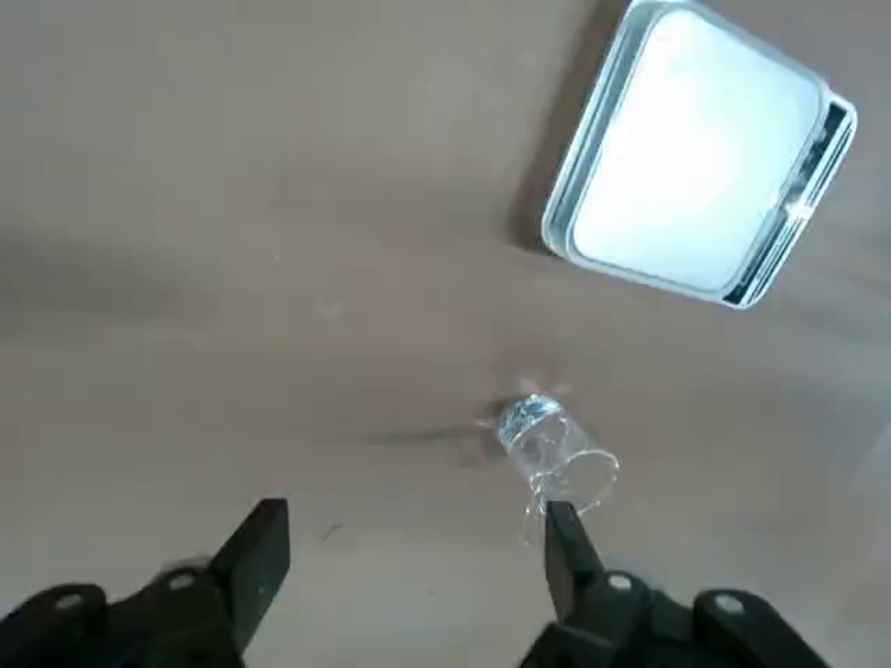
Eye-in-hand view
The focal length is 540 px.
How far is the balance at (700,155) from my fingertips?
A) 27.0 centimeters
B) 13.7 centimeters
A) 27.0 centimeters
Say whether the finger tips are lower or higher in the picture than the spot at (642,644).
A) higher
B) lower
A) higher
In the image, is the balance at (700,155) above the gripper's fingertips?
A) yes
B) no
A) yes
